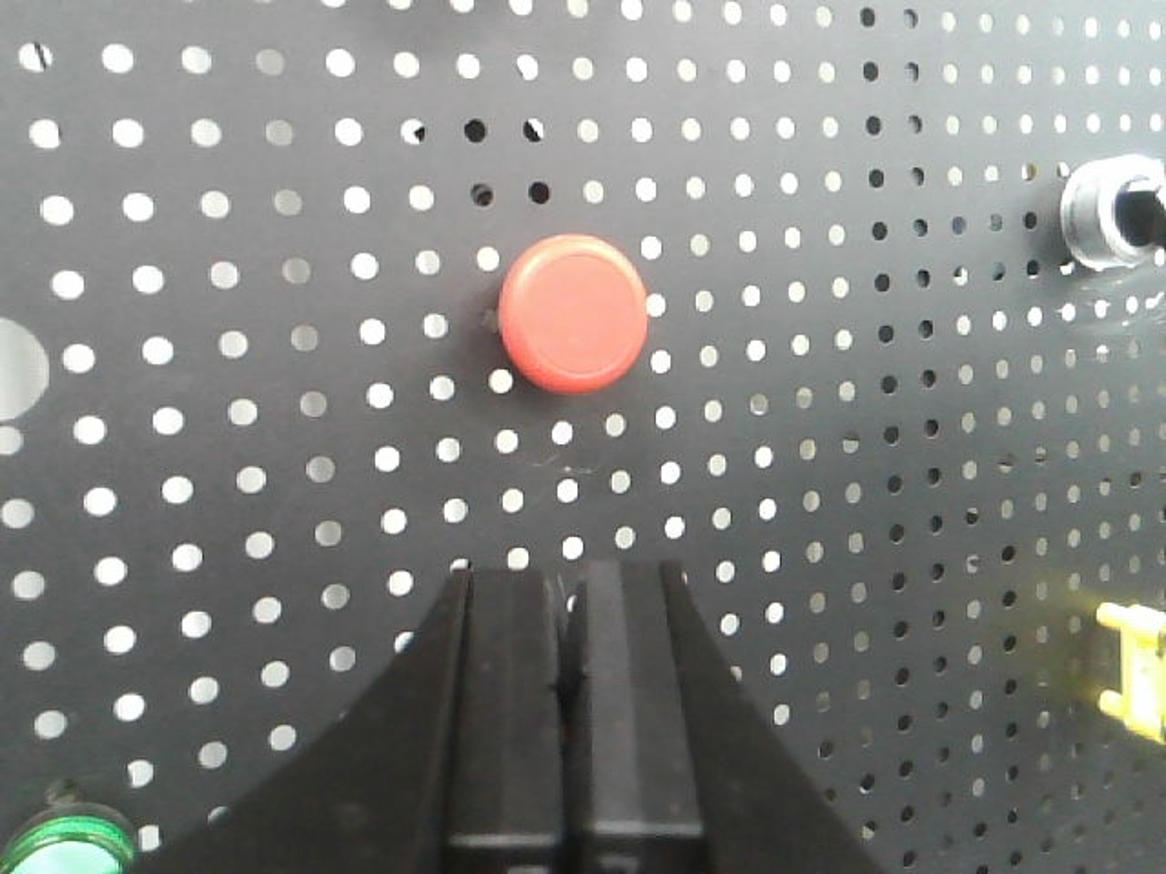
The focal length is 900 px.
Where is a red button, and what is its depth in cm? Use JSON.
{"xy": [574, 314], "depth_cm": 22.5}
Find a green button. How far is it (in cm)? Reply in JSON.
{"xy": [64, 845], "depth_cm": 20.1}
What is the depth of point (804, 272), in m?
0.273
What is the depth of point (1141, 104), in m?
0.328
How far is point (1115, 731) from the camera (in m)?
0.348
